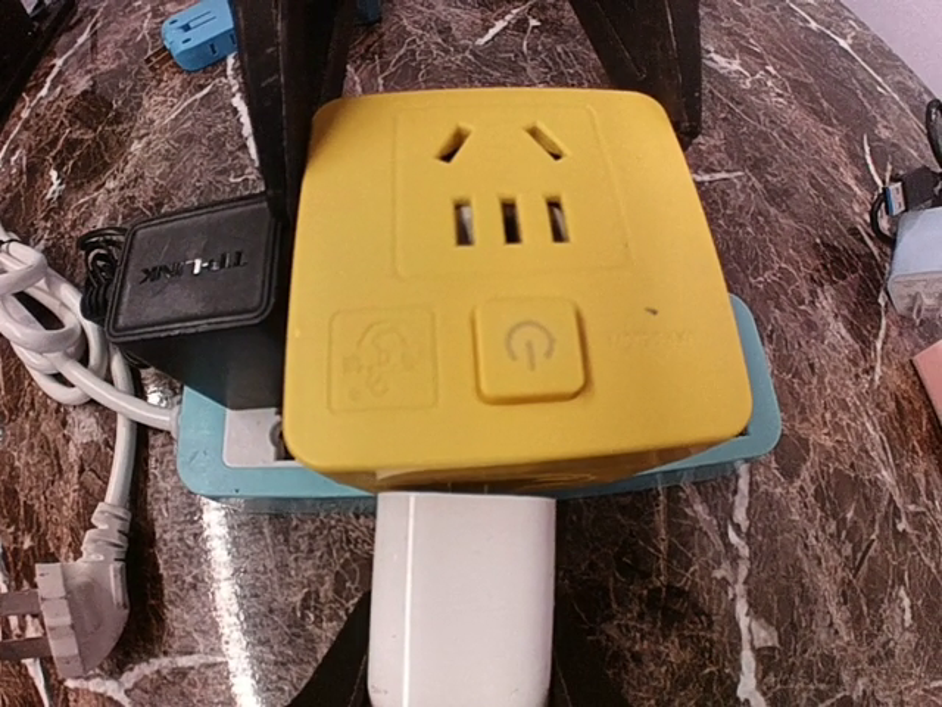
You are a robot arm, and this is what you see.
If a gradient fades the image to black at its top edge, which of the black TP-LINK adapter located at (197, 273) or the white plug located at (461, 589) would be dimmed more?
The black TP-LINK adapter.
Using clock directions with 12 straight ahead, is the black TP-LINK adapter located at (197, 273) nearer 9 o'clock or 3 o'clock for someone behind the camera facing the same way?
9 o'clock.
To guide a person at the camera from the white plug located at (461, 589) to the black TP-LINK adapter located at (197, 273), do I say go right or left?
Left.
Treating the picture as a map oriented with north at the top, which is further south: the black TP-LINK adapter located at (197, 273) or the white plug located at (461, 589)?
The white plug.
